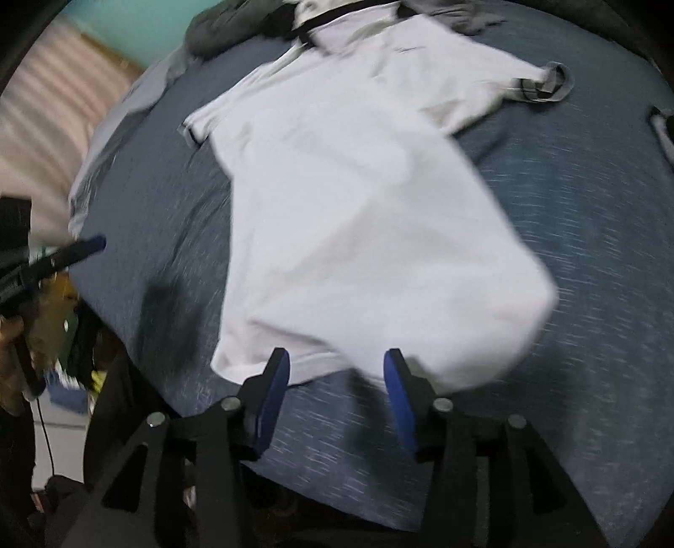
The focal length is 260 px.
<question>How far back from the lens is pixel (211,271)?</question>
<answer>It's about 25.8 centimeters away.</answer>
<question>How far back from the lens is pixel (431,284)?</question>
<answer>It's about 14.4 centimeters away.</answer>
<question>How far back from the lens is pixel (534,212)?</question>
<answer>It's about 15.2 centimeters away.</answer>
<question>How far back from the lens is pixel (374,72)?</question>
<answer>It's about 25.8 centimeters away.</answer>
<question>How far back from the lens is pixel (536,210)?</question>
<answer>It's about 15.2 centimeters away.</answer>
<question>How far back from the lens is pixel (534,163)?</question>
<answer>It's about 16.1 centimeters away.</answer>
